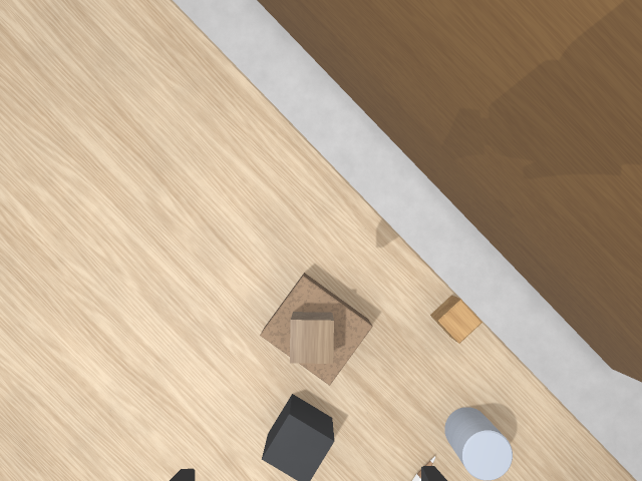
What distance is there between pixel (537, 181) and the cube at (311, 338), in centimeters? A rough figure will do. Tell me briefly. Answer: My estimate is 66 cm.
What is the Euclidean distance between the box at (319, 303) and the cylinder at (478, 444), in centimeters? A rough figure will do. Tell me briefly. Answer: Around 17 cm.
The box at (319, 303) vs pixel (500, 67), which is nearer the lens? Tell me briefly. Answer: The box at (319, 303) sits closer.
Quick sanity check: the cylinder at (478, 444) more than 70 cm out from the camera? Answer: no
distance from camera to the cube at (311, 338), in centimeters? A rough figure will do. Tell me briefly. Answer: 31 cm.
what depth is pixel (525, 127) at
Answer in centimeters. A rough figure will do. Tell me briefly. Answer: The depth is 68 cm.
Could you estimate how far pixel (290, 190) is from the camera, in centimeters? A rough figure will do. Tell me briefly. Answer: It's roughly 37 cm from the lens.
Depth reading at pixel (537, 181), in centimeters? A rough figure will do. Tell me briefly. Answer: Close to 78 cm.
